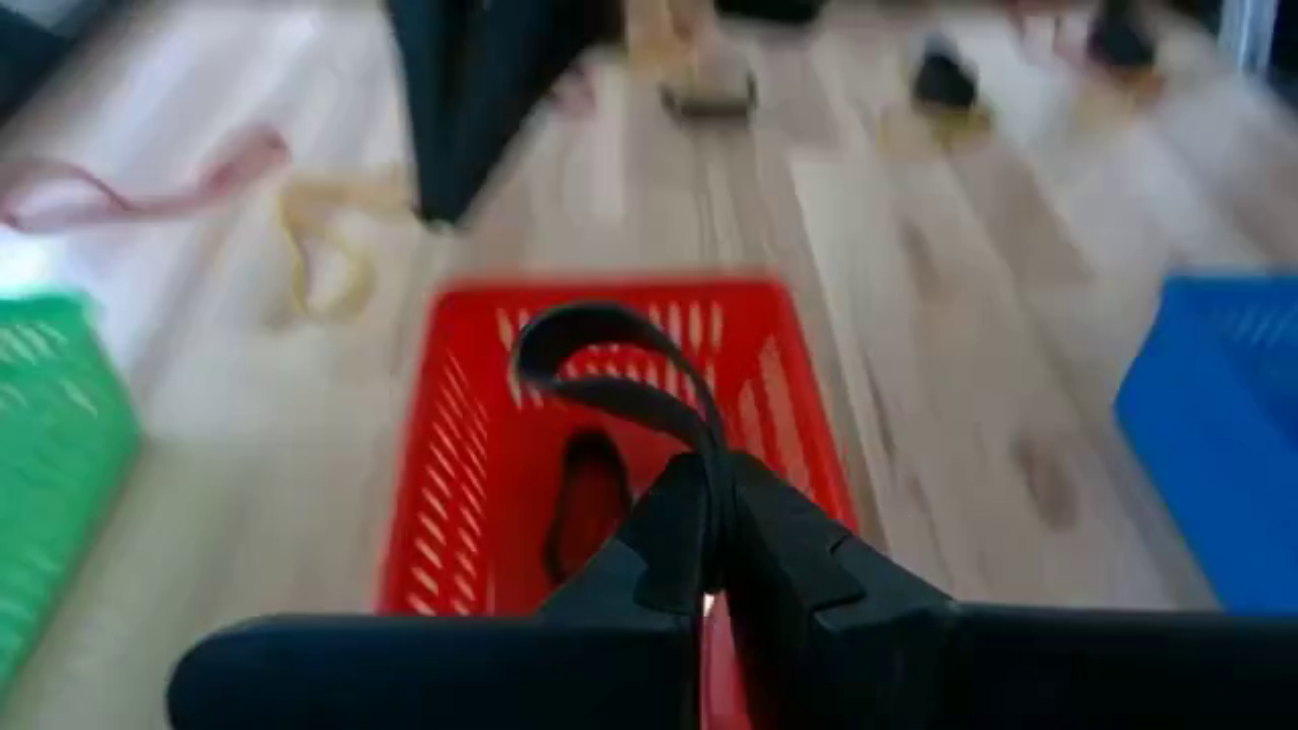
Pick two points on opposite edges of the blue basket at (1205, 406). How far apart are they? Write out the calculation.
True span ≈ 9.8 cm
Opposite edges: (1206, 278), (1206, 572)
Span in pixels = 572 − 278 = 294 px
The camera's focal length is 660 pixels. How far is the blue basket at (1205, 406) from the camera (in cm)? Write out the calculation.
Distance = focal length × true span / span in pixels = 660 × 9.8 / 294 = 22.0 cm
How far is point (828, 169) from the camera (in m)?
0.348
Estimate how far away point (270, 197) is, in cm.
31.7
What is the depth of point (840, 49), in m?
0.429
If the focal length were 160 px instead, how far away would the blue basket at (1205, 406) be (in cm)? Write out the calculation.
Distance = focal length × true span / span in pixels = 160 × 9.8 / 294 = 5.3 cm
